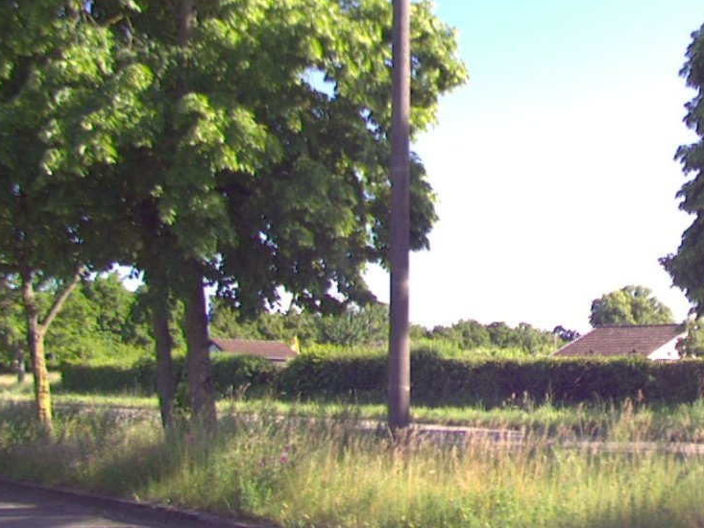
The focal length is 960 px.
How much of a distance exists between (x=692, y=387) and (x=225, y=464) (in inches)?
928

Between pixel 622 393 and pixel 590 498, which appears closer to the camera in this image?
pixel 590 498

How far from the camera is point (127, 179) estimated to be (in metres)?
14.7

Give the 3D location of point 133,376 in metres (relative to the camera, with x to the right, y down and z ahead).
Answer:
(-12.78, 6.73, 60.60)

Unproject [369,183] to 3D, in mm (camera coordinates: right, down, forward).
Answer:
(298, -1152, 14589)

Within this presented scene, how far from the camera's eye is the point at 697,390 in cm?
3034

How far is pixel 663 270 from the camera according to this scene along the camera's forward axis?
23653 millimetres

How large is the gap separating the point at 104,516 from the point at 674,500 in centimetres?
640

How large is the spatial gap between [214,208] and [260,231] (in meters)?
1.31

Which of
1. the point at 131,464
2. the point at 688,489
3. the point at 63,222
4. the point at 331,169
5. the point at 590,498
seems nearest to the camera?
the point at 590,498

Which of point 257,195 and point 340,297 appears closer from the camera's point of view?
point 257,195

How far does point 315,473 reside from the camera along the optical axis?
9.30 meters

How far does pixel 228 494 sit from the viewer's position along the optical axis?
9.70 m

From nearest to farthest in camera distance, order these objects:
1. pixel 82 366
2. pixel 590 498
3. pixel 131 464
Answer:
pixel 590 498 < pixel 131 464 < pixel 82 366

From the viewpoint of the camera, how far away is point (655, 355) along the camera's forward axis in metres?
34.3

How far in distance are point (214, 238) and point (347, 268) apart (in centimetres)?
182

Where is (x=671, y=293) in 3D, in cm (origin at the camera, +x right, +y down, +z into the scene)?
(782, 66, 2261)

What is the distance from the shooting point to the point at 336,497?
8.98 m

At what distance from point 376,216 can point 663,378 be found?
20.7 metres

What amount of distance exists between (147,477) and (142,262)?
3219 millimetres

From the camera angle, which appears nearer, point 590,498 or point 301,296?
point 590,498

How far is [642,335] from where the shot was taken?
37.5 metres

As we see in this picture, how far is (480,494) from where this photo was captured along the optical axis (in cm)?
746
